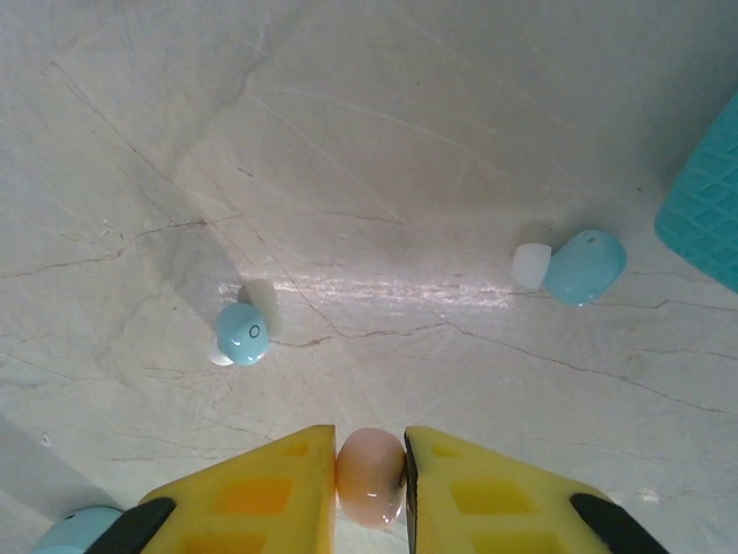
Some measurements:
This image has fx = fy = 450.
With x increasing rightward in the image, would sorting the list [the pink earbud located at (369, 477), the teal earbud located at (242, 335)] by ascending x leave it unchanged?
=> no
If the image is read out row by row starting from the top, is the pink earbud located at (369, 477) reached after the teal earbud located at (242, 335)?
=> yes
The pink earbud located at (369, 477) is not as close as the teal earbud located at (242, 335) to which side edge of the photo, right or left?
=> left
